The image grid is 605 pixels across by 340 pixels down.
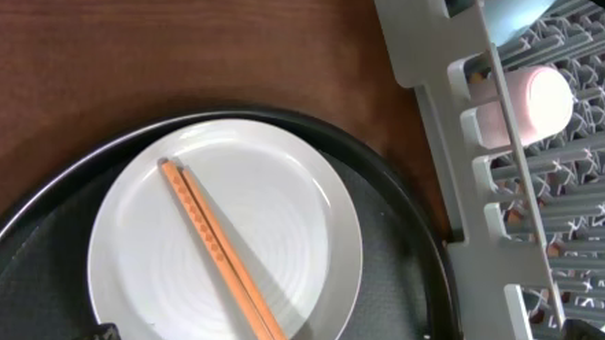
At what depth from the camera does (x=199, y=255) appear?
0.306m

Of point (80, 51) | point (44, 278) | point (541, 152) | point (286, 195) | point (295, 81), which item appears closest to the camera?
point (44, 278)

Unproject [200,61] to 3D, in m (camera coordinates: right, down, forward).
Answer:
(-0.073, -0.079, 0.335)

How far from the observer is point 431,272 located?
0.385m

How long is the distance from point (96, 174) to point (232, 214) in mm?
89

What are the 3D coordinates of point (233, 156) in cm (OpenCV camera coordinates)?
(-4.8, -0.9, 32.4)

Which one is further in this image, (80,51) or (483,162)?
(483,162)

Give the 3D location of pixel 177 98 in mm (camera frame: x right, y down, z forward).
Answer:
(-86, -50, 324)

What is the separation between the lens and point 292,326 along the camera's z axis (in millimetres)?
329

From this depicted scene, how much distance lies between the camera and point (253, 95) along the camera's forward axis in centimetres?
35.0

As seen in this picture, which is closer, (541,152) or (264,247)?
(264,247)

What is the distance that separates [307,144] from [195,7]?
13.0cm

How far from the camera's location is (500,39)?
1.362 ft

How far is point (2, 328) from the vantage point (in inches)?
10.03

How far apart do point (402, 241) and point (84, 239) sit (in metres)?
0.246

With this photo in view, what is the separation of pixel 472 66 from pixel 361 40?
103 millimetres

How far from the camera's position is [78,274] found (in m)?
0.276

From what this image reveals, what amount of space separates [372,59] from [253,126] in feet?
0.492

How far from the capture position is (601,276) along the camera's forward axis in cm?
48.8

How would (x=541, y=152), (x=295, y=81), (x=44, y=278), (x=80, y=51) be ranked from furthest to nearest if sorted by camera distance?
(x=541, y=152)
(x=295, y=81)
(x=80, y=51)
(x=44, y=278)

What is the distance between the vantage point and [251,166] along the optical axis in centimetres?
33.0

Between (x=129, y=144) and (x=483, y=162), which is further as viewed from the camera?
(x=483, y=162)

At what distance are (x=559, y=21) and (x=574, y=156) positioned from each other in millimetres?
193
